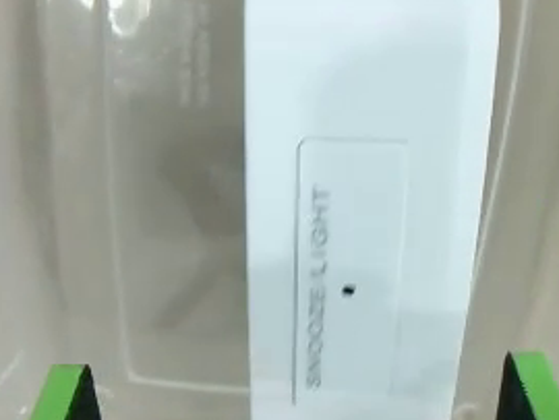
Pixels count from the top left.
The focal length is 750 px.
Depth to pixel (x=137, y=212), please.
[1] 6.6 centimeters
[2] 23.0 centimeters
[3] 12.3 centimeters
2
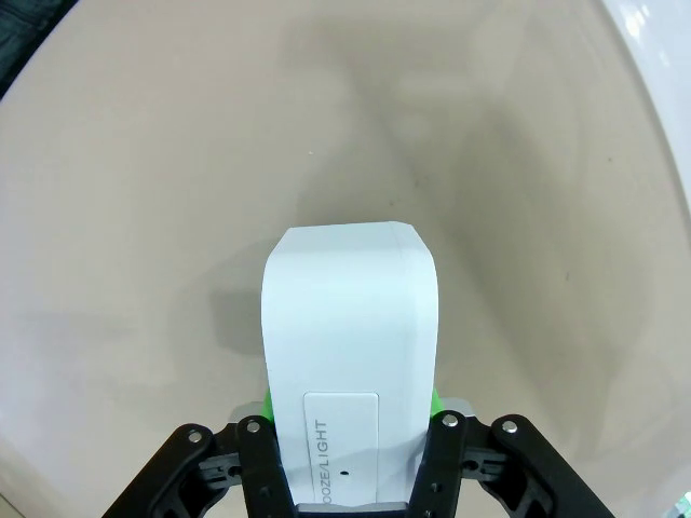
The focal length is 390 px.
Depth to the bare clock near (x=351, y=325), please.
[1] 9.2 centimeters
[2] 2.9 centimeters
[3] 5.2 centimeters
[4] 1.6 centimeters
1
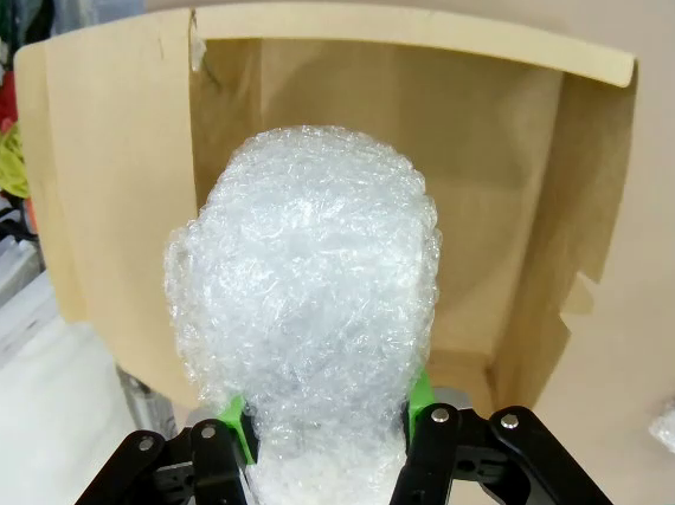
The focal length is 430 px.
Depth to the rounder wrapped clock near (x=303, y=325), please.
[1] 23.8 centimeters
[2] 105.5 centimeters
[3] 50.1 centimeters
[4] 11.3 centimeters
4
